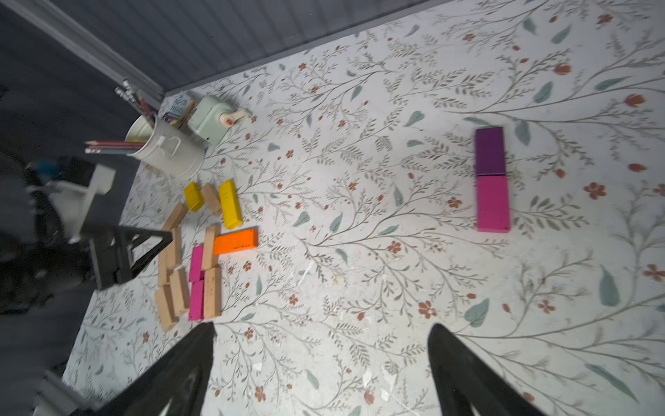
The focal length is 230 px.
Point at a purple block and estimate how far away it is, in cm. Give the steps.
Location: (490, 159)
Edges: (489, 127), (490, 174)
Span in pixels = sqrt((490 - 489)^2 + (174 - 127)^2) = 47 px
Real span ≈ 5.9 cm
Distance from the camera = focal length * real span / span in pixels = 230 * 5.9 / 47 = 28.9 cm
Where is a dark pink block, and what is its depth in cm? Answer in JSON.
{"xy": [197, 252], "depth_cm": 44.0}
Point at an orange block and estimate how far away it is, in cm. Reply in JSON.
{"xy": [243, 240], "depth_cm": 40.0}
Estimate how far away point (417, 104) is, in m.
0.357
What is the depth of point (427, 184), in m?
0.316
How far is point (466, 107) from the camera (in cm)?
32.5
